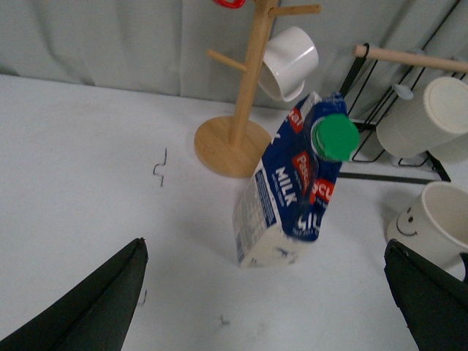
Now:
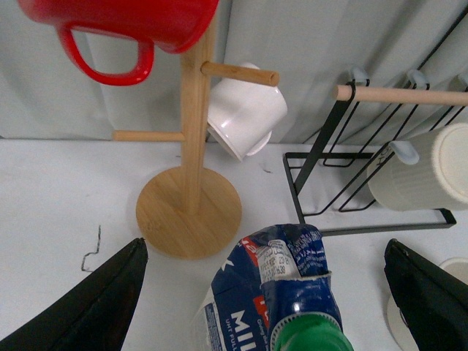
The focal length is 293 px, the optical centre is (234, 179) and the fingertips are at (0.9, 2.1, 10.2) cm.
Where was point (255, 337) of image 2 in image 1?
[292, 181]
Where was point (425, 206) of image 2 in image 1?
[419, 144]
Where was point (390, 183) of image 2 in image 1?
[394, 126]
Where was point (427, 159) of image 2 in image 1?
[420, 99]
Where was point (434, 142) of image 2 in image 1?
[426, 87]
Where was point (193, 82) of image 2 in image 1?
[262, 20]
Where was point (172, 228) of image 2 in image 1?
[222, 154]
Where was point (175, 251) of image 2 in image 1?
[224, 168]
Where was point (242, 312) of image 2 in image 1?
[283, 168]
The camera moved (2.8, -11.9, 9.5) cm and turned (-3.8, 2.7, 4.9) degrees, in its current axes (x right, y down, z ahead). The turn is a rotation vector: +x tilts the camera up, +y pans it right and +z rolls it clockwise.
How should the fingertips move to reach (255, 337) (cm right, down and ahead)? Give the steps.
Match in image 1: (292, 181)
Lens distortion: small
With the camera's turn undone = (292, 181) rotated by (3.8, -2.7, -4.9) degrees = (277, 157)
Parallax in y = 157 - 337 = -180 px
Pixels from centre = 157 - 179 = -22 px
Depth = (focal length · move down - pixels from centre · move ahead) / parallax = (293 · (-11.9) - (-22) · 9.5) / (-180) = (-3486.7 - (-209)) / (-180) = -3277.7 / (-180) = 18.2 cm
Right of the camera = (x - centre x) · depth / focal length = (255 - 234) · 18.2 / 293 = 1.3 cm
Down from the camera = (y - centre y) · depth / focal length = (337 - 179) · 18.2 / 293 = 9.8 cm
Offset = (right, down, depth) - fingertips = (1.3, 9.8, 18.2) - (0.9, 2.1, 10.2) = (0.4, 7.7, 8.0) cm
Between the fingers? no
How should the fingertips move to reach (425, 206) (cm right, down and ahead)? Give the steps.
Match in image 1: (419, 144)
Lens distortion: small
With the camera's turn undone = (419, 144) rotated by (3.8, -2.7, -4.9) degrees = (398, 110)
Parallax in y = 110 - 206 = -96 px
Pixels from centre = 110 - 179 = -69 px
Depth = (focal length · move down - pixels from centre · move ahead) / parallax = (293 · (-11.9) - (-69) · 9.5) / (-96) = (-3486.7 - (-655.5)) / (-96) = -2831.2 / (-96) = 29.5 cm
Right of the camera ≈ 19.6 cm
Down from the camera ≈ 2.7 cm
Offset = (right, down, depth) - fingertips = (19.6, 2.7, 29.5) - (0.9, 2.1, 10.2) = (18.7, 0.6, 19.3) cm
Between the fingers? no
